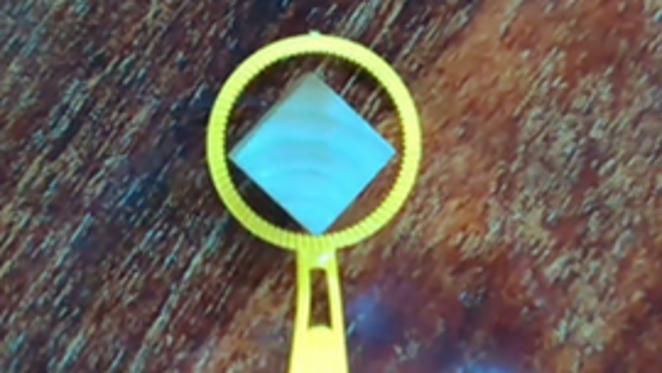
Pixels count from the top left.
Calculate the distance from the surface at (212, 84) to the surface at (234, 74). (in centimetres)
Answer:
0.9
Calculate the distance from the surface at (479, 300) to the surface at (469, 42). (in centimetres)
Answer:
7.4
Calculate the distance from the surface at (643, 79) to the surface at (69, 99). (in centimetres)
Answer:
16.4
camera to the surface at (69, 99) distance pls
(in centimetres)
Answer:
30.2
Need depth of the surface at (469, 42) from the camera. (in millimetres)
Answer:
318
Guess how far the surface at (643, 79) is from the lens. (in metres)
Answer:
0.325
